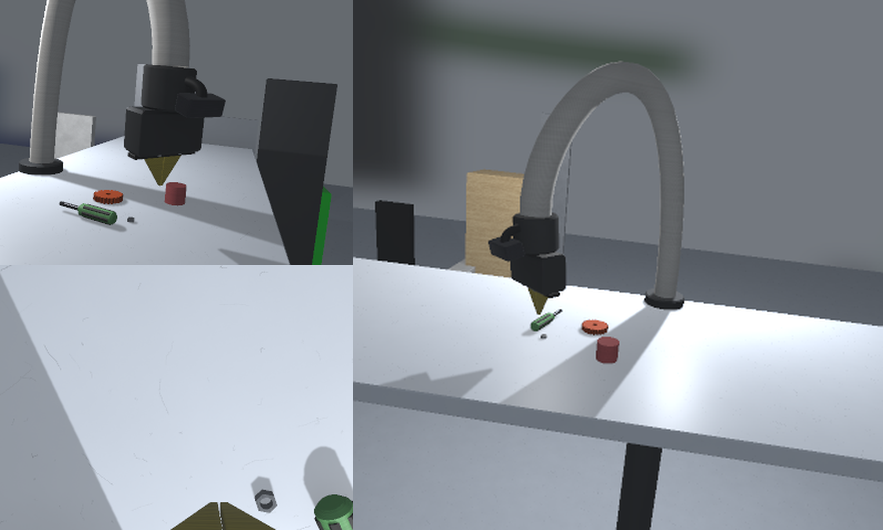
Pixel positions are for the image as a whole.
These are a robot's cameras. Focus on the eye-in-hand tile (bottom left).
Distance from the surface at (222, 363) to the nut at (269, 505)? Use centimetres. No need to be exact. 8
Check which of the surface at (147, 268) and the surface at (20, 437) is farther from the camera. surface at (20, 437)
Work out how far the surface at (59, 401) is from the camera's viewpoint. Use centimetres. No need to be exact. 18
The surface at (147, 268) is how far from the surface at (59, 401)? Use centimetres. No need to be exact. 8
Checking: how far is the nut at (269, 505) from my camera right now? Use centimetres. No need to be exact. 18
30 centimeters: is the surface at (183, 315) farther than that from the camera? nope
Distance, the surface at (193, 389) to the surface at (20, 437)? Use centimetres. No need to be exact. 9
What distance is the surface at (193, 389) from the camera at? Use centimetres. No need to be exact. 17
